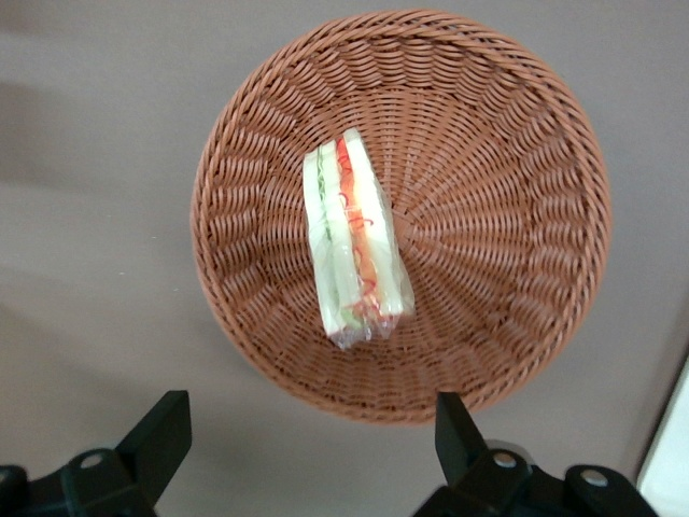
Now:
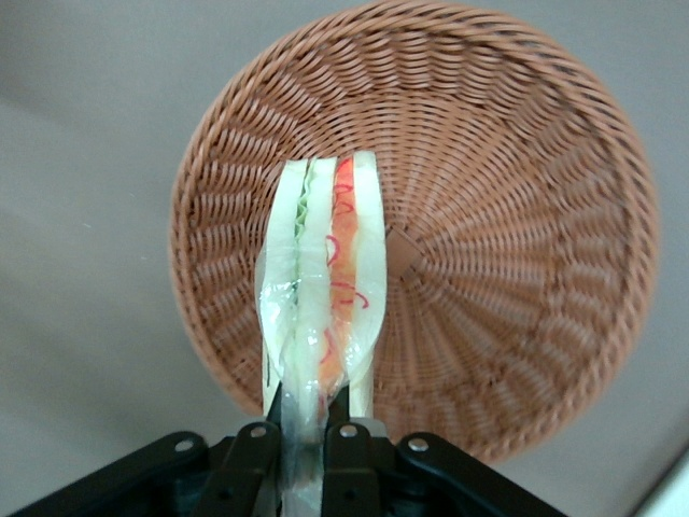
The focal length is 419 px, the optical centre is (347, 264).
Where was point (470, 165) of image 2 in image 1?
[434, 138]
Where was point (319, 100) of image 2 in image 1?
[294, 116]
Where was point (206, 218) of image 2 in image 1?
[222, 237]
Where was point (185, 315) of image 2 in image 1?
[224, 323]
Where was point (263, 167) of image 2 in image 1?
[260, 185]
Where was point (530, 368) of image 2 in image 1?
[530, 302]
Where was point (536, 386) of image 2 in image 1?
[539, 314]
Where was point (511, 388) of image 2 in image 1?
[519, 320]
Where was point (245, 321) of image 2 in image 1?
[276, 320]
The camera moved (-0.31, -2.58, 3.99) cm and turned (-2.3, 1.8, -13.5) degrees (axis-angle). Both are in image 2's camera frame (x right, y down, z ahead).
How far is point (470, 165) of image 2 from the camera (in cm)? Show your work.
Same point in image 1: (434, 138)
Lens distortion: small
Corrected for the turn = (434, 138) rotated by (2.3, -1.8, 13.5) degrees = (450, 143)
Shift in y = 143 - 165 = -22 px
Pixels from centre = 143 - 264 = -121 px
Depth = (focal length * move down - pixels from centre * move ahead) / shift = (419 * (-2.58) - (-121) * 3.99) / (-22) = (-1081.02 - (-482.79)) / (-22) = -598.23 / (-22) = 27.2 cm
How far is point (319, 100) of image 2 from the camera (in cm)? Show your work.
Same point in image 1: (294, 116)
Lens distortion: small
Corrected for the turn = (294, 116) rotated by (2.3, -1.8, 13.5) degrees = (319, 86)
Shift in y = 86 - 100 = -14 px
Pixels from centre = 86 - 264 = -178 px
Depth = (focal length * move down - pixels from centre * move ahead) / shift = (419 * (-2.58) - (-178) * 3.99) / (-14) = (-1081.02 - (-710.22)) / (-14) = -370.8 / (-14) = 26.5 cm
